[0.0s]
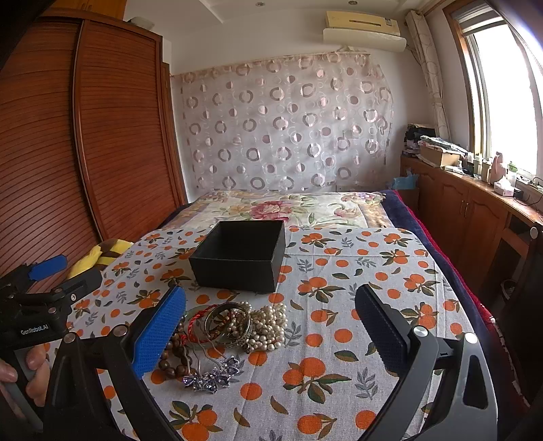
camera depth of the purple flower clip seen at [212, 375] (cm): 16.7
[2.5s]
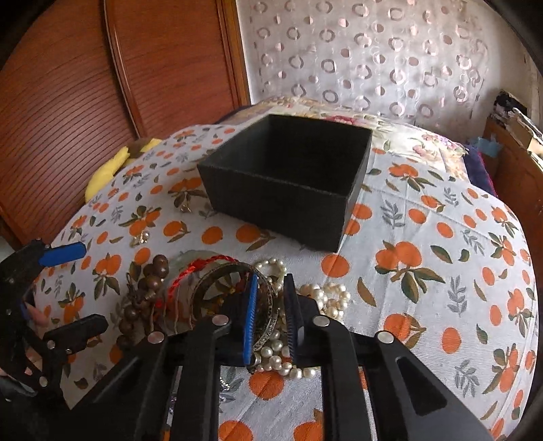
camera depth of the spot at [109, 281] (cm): 16.0
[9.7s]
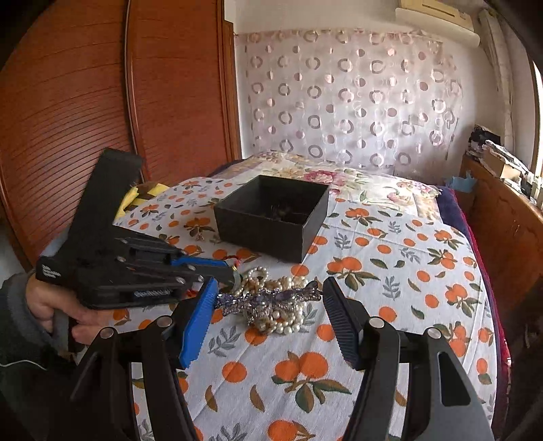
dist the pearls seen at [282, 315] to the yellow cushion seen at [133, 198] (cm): 64.8
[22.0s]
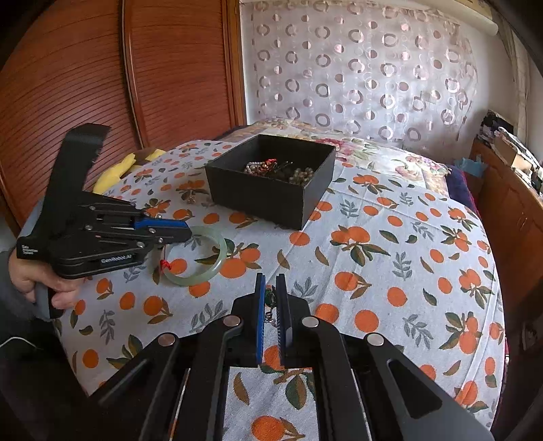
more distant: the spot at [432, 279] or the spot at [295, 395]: spot at [432, 279]
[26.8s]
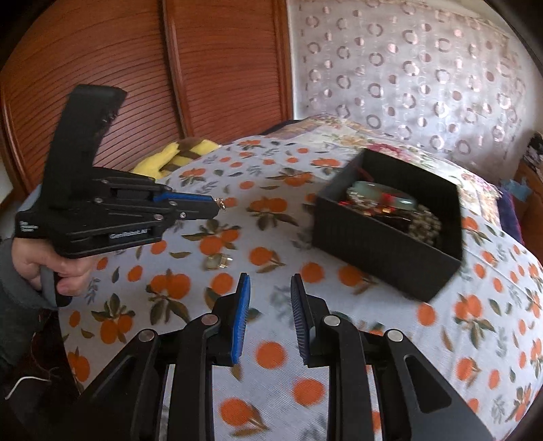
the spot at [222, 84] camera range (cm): 78.4
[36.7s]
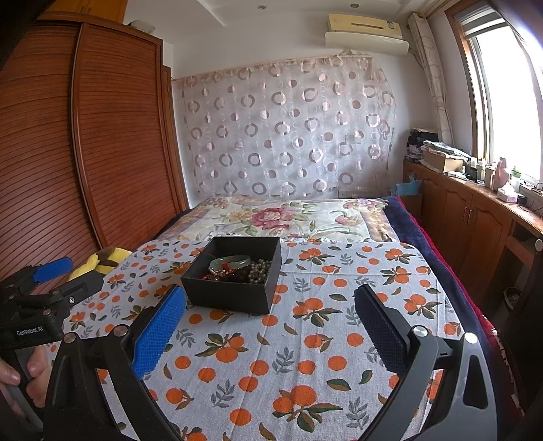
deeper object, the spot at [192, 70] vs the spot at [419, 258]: spot at [192, 70]
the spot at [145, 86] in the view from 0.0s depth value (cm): 91.3
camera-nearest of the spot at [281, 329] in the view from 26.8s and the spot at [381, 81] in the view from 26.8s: spot at [281, 329] in the view from 26.8s
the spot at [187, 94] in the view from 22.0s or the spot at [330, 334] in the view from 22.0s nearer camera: spot at [330, 334] in the view from 22.0s
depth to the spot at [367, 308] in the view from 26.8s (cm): 14.2
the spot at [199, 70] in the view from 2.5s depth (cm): 82.9
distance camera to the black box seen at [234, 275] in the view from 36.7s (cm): 32.2
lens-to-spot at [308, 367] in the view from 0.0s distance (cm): 18.0
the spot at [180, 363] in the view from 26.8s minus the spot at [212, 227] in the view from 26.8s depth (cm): -17.1
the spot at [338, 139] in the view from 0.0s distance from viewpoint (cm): 191.1
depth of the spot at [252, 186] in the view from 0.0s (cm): 228.5
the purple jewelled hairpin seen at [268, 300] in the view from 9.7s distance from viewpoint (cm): 11.3
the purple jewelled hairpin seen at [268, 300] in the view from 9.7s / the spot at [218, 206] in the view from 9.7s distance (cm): 19.2
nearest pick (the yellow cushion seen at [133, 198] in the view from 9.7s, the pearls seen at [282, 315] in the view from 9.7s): pearls
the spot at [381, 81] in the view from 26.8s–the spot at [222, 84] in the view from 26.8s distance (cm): 149.7
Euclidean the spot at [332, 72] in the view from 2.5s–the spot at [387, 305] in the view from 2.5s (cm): 207.5
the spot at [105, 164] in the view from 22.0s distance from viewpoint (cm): 66.7
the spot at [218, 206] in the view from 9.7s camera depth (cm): 27.7
